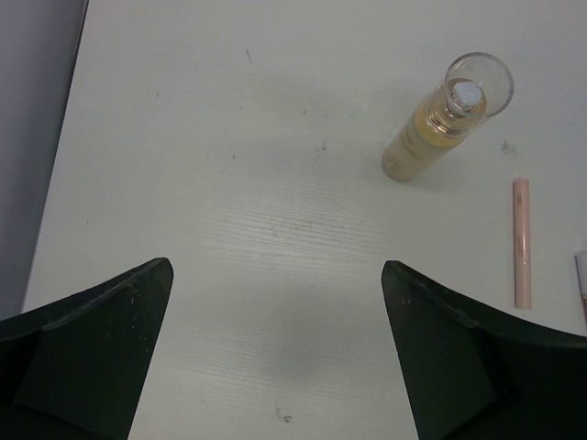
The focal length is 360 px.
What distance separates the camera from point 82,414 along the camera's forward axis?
3.44 inches

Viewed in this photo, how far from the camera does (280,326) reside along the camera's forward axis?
0.355 metres

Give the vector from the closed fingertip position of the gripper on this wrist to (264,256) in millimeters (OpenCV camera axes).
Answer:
(-20, 14, 215)

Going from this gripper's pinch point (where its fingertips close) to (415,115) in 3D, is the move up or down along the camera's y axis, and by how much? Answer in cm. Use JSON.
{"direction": "up", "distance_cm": 9.8}

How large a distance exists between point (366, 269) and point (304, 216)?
0.082 metres

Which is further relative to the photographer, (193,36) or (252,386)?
(193,36)

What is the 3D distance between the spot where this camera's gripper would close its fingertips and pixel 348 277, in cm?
22.2

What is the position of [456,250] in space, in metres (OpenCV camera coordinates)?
(0.168, 0.025, 0.359)

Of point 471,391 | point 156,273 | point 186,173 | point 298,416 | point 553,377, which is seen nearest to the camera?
point 553,377

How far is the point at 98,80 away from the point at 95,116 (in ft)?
0.141

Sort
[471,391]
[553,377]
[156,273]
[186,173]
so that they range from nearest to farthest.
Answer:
[553,377] → [471,391] → [156,273] → [186,173]

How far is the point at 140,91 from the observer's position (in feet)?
1.282

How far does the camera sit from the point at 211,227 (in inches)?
14.56

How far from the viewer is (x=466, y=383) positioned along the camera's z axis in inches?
3.14

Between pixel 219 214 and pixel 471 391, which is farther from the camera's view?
pixel 219 214

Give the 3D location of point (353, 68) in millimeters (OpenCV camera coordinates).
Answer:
(69, -171, 386)

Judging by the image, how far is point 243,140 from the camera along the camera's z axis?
0.380m

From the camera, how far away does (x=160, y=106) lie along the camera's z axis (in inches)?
15.27

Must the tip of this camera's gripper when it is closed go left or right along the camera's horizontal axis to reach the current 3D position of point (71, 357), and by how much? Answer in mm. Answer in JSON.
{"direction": "left", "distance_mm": 45}

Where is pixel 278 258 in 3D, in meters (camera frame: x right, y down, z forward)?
(-0.012, 0.033, 0.364)

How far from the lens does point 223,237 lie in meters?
0.368

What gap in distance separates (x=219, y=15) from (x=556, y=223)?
0.422 meters

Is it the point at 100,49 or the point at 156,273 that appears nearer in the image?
the point at 156,273

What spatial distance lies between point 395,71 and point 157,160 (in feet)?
0.896

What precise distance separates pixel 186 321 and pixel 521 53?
453mm

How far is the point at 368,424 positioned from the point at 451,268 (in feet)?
0.568

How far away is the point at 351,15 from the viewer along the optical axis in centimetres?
39.4
